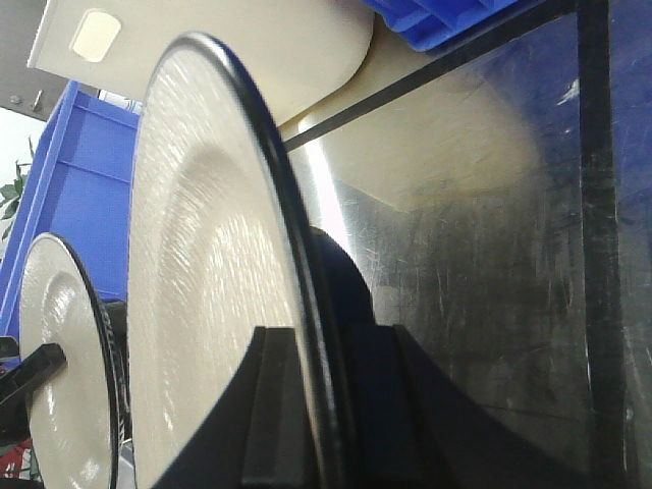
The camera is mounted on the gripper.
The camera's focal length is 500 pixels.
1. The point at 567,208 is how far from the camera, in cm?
Roughly 25.1 centimeters.
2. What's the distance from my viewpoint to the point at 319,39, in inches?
Somewhere near 16.2 inches.
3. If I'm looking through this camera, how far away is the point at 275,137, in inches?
Close to 3.9 inches.
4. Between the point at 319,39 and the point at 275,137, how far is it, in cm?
33.9 centimeters or so.
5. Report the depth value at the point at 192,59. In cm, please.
It's roughly 14.3 centimeters from the lens.
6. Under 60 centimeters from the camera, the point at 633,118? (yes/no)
yes
